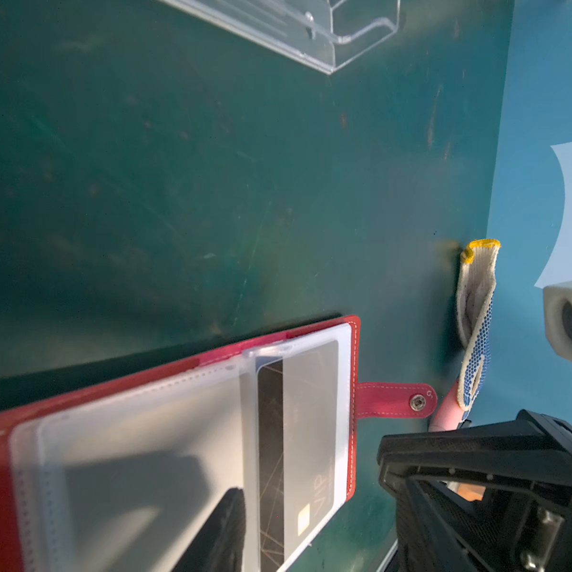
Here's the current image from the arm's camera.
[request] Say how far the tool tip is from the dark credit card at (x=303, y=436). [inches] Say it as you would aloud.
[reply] Two inches
